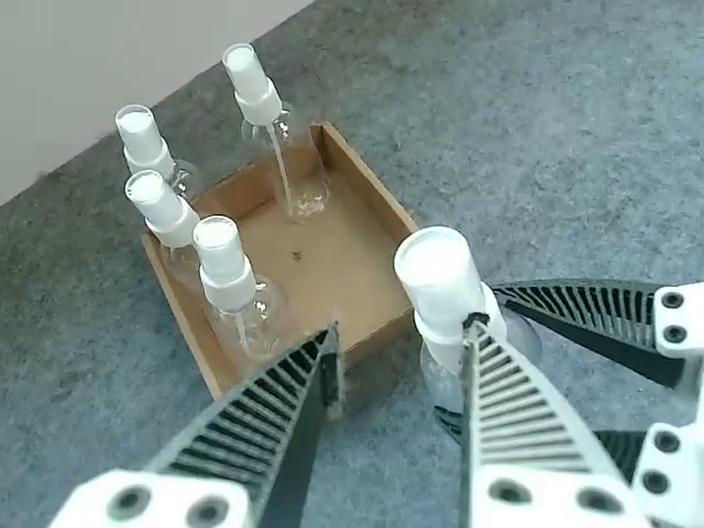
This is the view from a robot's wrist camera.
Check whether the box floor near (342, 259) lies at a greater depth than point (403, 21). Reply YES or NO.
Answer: NO
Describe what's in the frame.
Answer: Several clear bottles with white caps stand in and around a shallow brown box on a mottled blue-grey surface, with ribbed gripper fingers in the foreground.
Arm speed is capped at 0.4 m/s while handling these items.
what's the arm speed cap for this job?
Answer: The arm speed is capped at 0.4 m/s.
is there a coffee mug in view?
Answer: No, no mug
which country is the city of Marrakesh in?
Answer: Morocco
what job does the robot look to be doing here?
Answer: Moving bottles into or out of a box
